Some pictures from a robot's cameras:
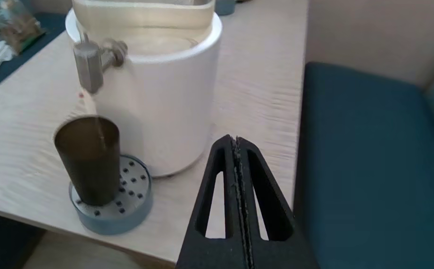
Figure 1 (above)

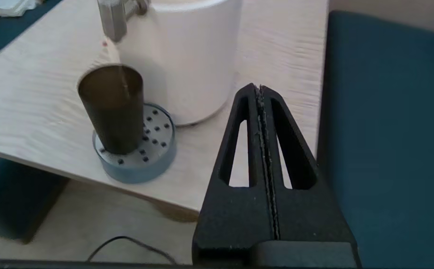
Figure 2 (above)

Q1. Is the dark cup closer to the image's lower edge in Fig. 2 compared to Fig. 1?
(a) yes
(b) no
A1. (b)

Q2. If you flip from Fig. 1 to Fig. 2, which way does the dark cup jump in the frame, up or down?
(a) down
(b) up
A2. (b)

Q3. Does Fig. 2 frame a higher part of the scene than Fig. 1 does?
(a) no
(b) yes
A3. (a)

